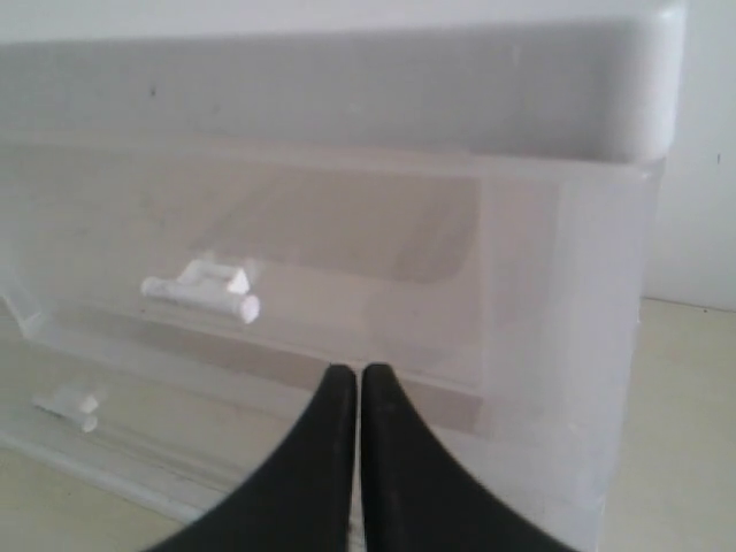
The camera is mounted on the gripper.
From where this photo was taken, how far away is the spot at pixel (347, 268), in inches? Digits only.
4.6
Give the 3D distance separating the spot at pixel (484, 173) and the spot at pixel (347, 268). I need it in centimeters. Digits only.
4.2
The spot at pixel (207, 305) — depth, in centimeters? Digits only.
12.4
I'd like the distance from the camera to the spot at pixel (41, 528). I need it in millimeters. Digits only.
279
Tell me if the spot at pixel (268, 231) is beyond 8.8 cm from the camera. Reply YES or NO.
YES
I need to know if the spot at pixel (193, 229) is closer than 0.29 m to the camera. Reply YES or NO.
YES
